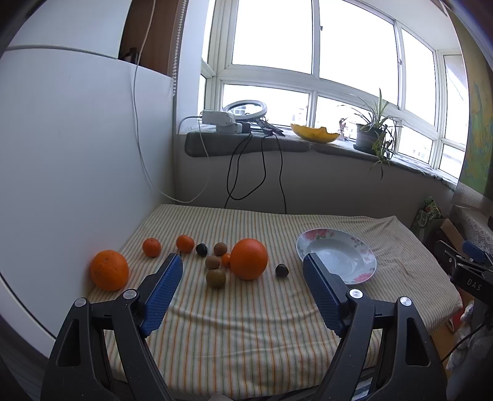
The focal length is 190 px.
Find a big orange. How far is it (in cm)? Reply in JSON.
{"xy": [249, 258], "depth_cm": 29.2}
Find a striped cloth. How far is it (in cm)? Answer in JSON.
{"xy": [259, 337], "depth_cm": 20.8}
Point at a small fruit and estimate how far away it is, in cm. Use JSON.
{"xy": [151, 247], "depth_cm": 32.9}
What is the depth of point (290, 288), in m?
0.292
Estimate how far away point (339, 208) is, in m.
0.679
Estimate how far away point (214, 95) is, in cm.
115.0
